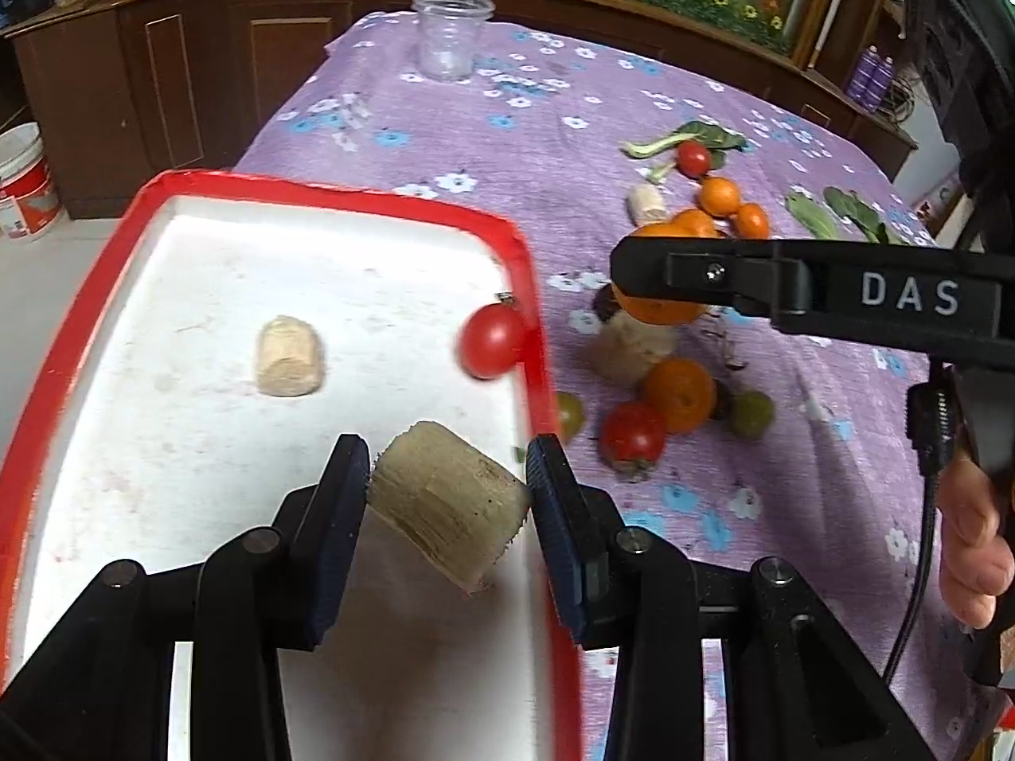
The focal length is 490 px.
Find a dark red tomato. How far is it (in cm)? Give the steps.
Position in the image: (490, 347)
Edge pixels: (484, 378), (499, 303)
Span in pixels = √((499 - 484)² + (378 - 303)²) = 76 px
Actual span ≈ 3.4 cm
Distance = focal length · actual span / span in pixels = 490 · 3.4 / 76 = 21.9 cm
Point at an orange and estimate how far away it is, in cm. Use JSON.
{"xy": [680, 390], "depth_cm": 20.4}
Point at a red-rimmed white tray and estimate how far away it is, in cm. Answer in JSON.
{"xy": [437, 710], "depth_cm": 12.9}
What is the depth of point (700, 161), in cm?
37.4
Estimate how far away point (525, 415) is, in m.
0.205
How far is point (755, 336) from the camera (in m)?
0.268
